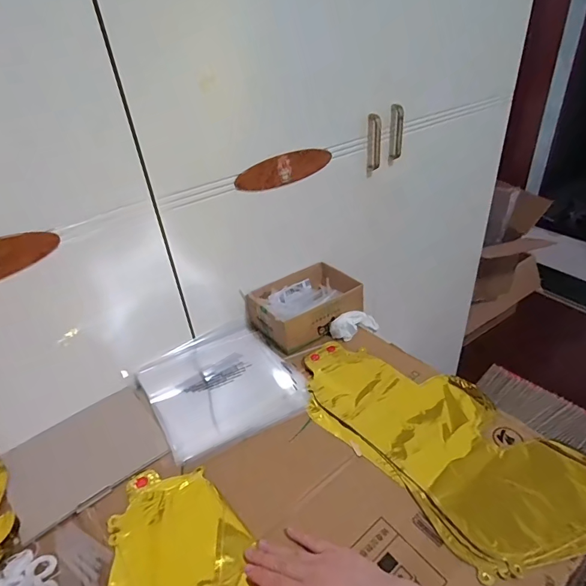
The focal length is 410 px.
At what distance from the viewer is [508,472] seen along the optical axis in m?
0.503

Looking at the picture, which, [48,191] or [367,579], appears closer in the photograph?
[367,579]

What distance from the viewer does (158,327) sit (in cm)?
69.1

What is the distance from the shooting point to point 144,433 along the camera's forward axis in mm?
646

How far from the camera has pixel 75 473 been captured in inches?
22.76

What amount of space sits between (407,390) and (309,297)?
292 mm

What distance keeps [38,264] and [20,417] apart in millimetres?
234

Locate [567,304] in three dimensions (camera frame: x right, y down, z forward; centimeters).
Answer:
(131.0, 5.9, 193.5)

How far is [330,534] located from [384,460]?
117mm

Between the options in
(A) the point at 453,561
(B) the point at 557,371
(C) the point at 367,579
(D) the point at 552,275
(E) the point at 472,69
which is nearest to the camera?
(C) the point at 367,579

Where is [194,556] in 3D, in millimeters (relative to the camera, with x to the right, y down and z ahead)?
(-110, 296, 458)

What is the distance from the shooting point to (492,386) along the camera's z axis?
94.3cm

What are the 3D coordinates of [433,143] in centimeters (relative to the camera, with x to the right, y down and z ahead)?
(43.0, -45.5, 126.7)

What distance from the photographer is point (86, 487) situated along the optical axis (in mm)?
577

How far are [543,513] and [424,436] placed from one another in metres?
0.152

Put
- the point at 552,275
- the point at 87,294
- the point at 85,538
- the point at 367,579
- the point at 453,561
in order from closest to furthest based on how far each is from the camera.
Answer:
the point at 367,579 < the point at 453,561 < the point at 85,538 < the point at 87,294 < the point at 552,275

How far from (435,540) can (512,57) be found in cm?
106.1

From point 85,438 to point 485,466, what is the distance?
555 millimetres

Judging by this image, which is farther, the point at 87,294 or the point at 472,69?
the point at 472,69

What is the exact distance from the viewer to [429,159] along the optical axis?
1304 mm

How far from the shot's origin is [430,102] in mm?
1156

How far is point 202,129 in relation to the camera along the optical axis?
73.5 cm

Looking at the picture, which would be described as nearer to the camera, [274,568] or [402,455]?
[274,568]
